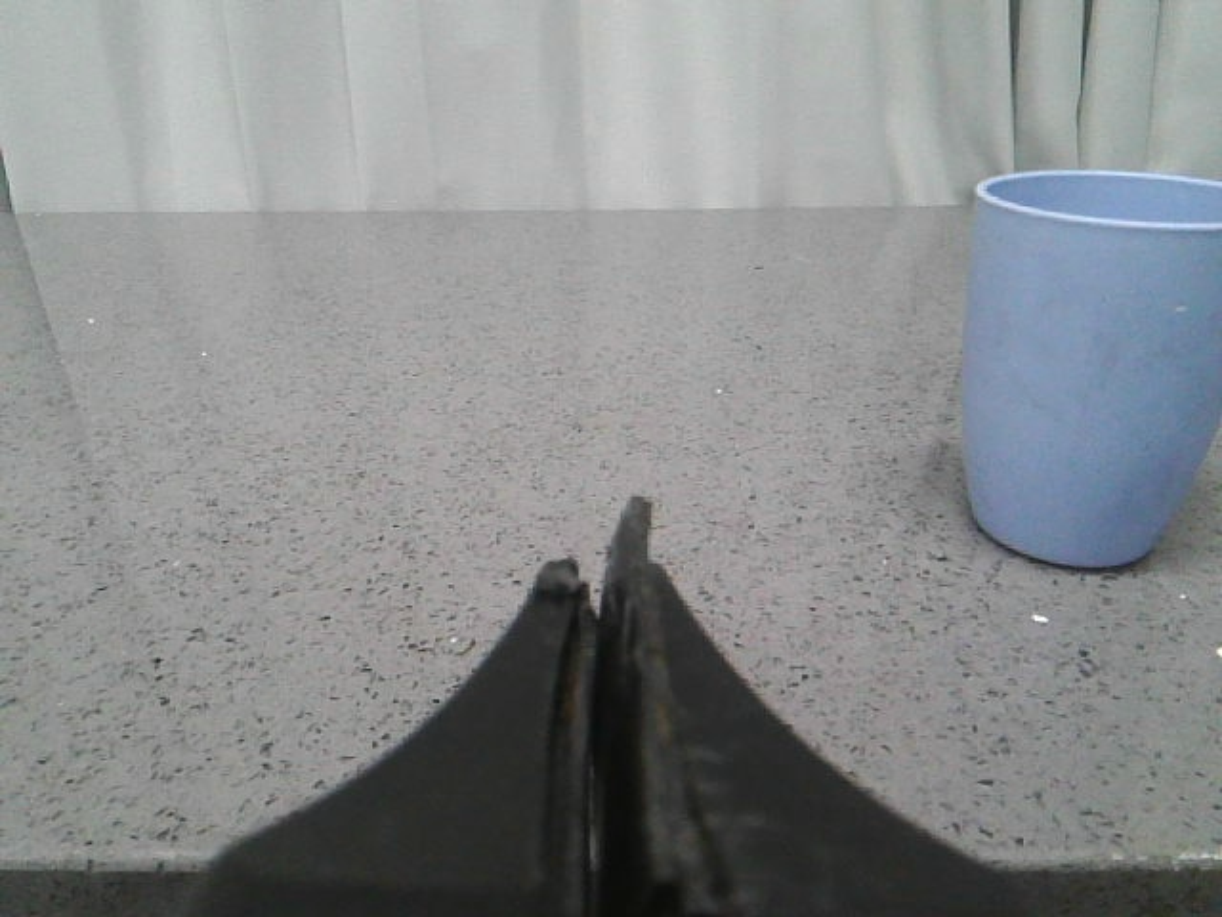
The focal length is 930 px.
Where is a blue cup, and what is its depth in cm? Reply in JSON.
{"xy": [1093, 329], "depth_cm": 24.2}
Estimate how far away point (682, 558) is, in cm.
28.9
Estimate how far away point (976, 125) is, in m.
0.737
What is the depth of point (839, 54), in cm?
72.0
